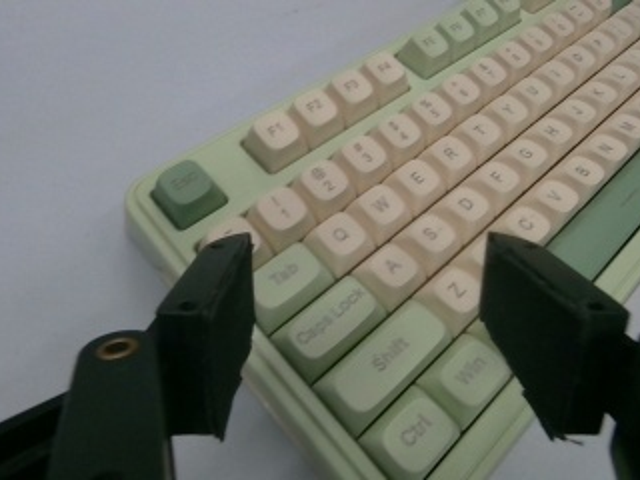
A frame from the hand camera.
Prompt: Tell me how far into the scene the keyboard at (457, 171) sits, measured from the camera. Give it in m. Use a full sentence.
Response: The depth of the keyboard at (457, 171) is 0.16 metres.

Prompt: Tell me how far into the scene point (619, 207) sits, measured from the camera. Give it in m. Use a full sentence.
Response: The depth of point (619, 207) is 0.16 metres.

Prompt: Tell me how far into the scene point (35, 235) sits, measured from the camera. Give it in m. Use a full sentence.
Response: The depth of point (35, 235) is 0.17 metres.

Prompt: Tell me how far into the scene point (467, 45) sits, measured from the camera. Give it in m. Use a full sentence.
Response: The depth of point (467, 45) is 0.20 metres.

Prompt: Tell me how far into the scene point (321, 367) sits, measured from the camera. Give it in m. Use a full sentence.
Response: The depth of point (321, 367) is 0.12 metres.

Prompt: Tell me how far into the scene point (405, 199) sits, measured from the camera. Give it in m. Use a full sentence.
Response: The depth of point (405, 199) is 0.15 metres.

